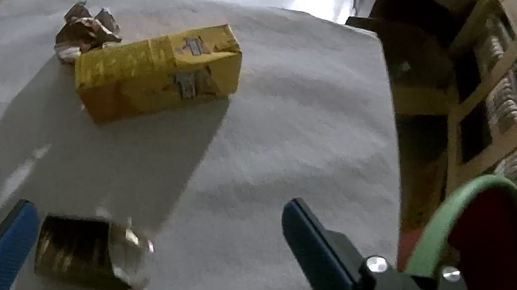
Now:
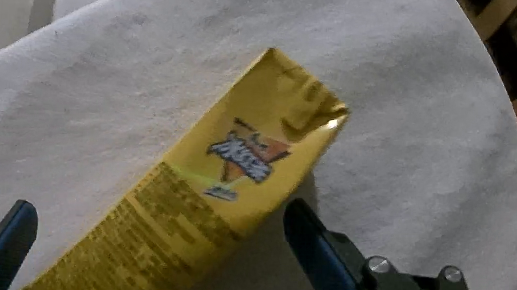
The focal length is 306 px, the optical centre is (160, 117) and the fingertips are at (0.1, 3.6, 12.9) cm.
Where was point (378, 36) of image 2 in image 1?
[305, 72]
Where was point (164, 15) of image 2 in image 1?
[205, 14]
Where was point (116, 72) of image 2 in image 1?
[169, 25]
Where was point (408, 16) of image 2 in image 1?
[334, 73]
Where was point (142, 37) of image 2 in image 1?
[190, 17]
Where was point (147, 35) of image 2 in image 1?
[193, 18]
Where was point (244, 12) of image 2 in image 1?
[243, 30]
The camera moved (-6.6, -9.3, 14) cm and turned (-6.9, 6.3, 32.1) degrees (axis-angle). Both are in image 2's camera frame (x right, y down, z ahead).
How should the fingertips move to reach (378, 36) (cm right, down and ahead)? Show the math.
Match in image 1: (305, 72)
Lens distortion: too large to triangulate
Depth by eye ≈ 14.1 cm
Right of the camera ≈ 12.8 cm
Down from the camera ≈ -4.7 cm
Offset = (right, down, depth) − fingertips = (12.8, -4.7, 14.1) − (0.1, 3.6, 12.9) = (12.7, -8.3, 1.2) cm
Would the fingertips close on that exact spot? no
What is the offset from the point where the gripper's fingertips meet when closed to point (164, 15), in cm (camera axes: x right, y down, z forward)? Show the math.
Match in image 1: (205, 14)
Lens distortion: small
With the camera's turn undone = (205, 14) rotated by (6.9, -6.3, -32.1) degrees = (99, -27)
Disparity in x = 99 − 164 = -65 px
Pixels from centre = 99 − 160 = -61 px
Depth = (focal length × move right − pixels from centre × move ahead) / disparity = (306 × (-6.6) − (-61) × 14) / (-65) = (-2019.6 − (-854)) / (-65) = -1165.6 / (-65) = 17.9 cm
Right of the camera ≈ 0.2 cm
Down from the camera ≈ -6.2 cm
Offset = (right, down, depth) − fingertips = (0.2, -6.2, 17.9) − (0.1, 3.6, 12.9) = (0.1, -9.8, 5.0) cm
Would the fingertips close on that exact spot? no
